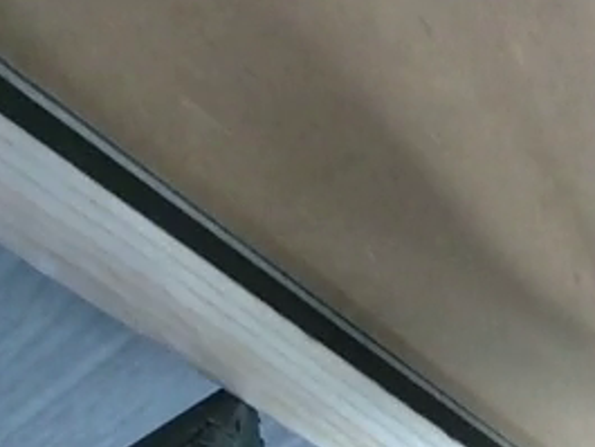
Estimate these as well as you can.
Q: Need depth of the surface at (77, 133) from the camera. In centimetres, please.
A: roughly 13.3 centimetres
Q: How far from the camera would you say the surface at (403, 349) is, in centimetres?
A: roughly 15.3 centimetres
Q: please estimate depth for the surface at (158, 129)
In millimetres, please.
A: roughly 134 millimetres
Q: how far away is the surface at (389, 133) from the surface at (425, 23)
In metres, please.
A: roughly 0.016 metres
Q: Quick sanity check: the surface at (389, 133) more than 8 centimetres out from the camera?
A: yes
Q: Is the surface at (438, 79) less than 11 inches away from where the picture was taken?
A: yes
